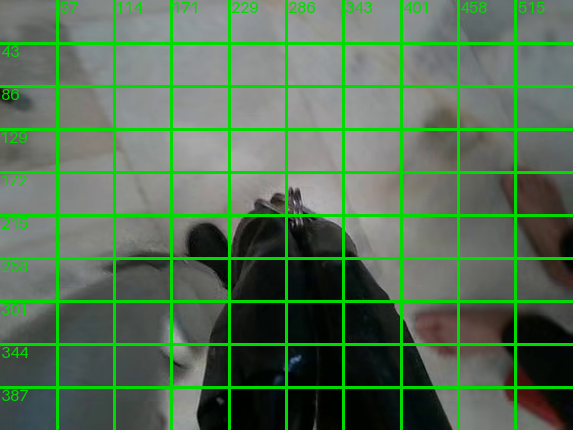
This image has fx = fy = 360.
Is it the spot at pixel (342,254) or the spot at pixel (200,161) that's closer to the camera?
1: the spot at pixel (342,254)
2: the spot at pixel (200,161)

1

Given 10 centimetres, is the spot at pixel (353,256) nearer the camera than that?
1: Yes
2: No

1

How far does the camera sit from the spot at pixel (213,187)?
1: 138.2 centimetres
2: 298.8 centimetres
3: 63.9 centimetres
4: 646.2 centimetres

3

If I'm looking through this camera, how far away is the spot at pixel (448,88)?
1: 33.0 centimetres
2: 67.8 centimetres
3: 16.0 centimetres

2

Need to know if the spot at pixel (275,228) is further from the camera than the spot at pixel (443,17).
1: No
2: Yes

1

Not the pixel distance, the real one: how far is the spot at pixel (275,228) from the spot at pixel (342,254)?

1.7 centimetres.

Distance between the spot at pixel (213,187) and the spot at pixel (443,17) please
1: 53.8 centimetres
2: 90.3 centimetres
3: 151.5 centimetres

1

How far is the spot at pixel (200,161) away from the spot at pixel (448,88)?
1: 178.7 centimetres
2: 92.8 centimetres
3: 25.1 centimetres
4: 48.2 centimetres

4

